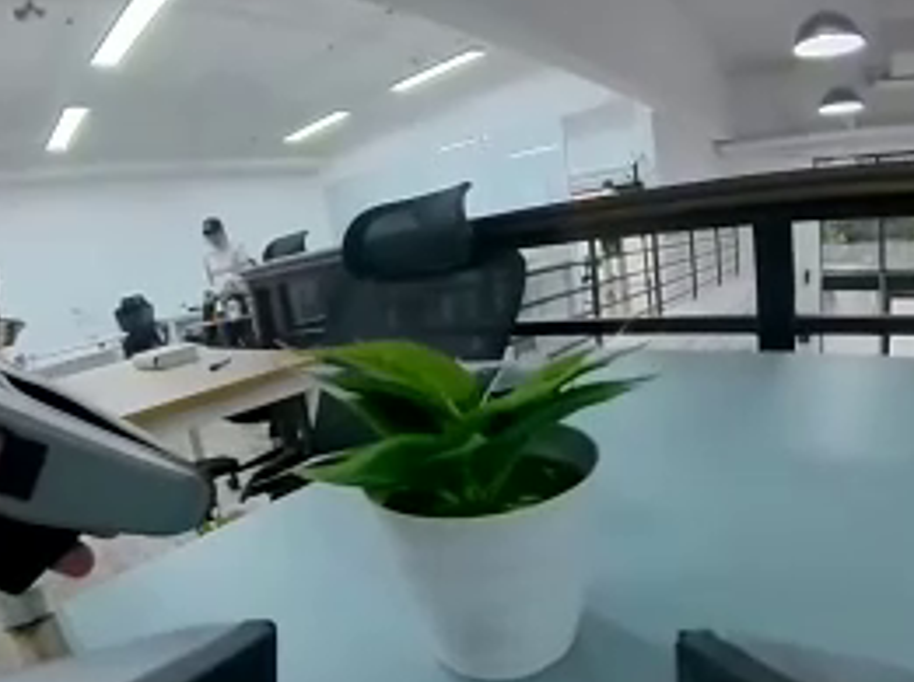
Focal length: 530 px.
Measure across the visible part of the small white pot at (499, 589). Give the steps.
Actual size ≈ 7.4 cm
Opposite edges: (417, 603), (584, 540)
Apparent size = √((584 − 417)² + (603 − 540)²) = 178 px
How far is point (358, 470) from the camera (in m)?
0.184
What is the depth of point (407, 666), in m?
0.237
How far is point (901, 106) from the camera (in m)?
4.859
